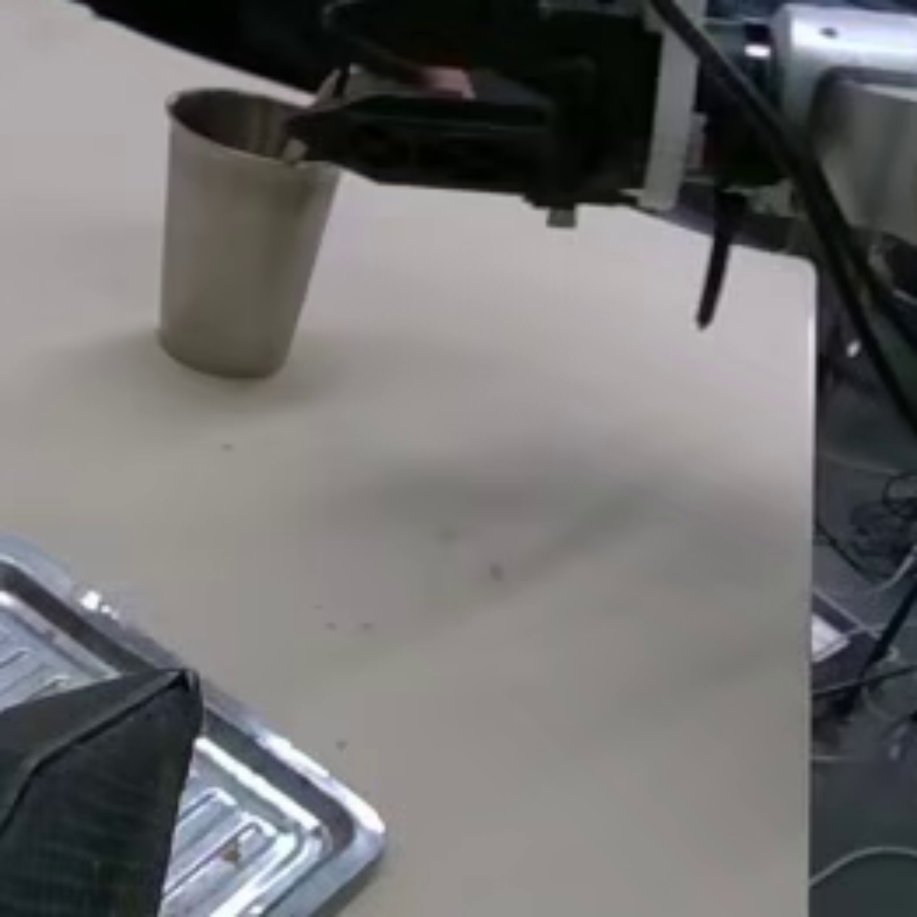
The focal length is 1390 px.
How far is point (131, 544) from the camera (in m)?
0.388
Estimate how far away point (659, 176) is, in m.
0.413
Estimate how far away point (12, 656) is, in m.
0.336
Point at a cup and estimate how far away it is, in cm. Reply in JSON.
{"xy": [243, 225], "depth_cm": 44.9}
